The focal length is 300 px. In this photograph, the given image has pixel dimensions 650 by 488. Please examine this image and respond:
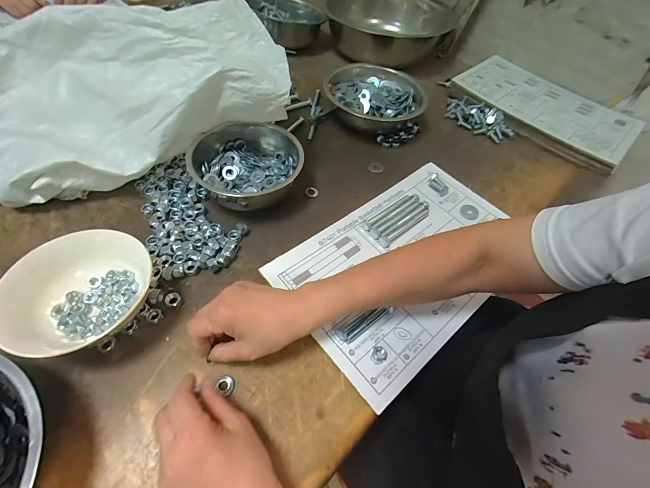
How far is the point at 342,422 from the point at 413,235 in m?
0.28

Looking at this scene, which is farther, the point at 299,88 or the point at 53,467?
the point at 299,88

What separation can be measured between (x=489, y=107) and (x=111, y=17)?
0.75 metres

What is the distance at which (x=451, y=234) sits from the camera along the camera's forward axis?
13.13 inches

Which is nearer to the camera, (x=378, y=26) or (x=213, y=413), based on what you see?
(x=213, y=413)

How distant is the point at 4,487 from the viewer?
0.26 meters

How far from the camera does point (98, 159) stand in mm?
436

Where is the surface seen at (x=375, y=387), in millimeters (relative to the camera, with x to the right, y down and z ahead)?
(56, 158, 332)

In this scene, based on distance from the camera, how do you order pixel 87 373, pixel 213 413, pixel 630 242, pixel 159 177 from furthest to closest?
pixel 159 177 → pixel 87 373 → pixel 213 413 → pixel 630 242

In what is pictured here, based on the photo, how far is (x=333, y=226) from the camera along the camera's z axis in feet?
1.51

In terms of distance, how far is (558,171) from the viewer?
2.046 ft

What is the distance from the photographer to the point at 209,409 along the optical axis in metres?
0.28

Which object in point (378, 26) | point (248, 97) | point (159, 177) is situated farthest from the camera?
point (378, 26)

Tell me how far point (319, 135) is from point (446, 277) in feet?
1.40

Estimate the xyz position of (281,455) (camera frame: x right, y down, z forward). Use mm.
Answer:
(-44, 214, 305)

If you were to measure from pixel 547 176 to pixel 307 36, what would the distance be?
0.67 metres

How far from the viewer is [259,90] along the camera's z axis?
408 millimetres

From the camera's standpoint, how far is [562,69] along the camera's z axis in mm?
787

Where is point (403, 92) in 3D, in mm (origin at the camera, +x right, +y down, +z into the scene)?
(175, -338, 671)

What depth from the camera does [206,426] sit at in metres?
0.24

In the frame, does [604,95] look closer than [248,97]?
No

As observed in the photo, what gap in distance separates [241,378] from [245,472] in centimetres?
11.2

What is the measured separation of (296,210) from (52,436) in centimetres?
38.9
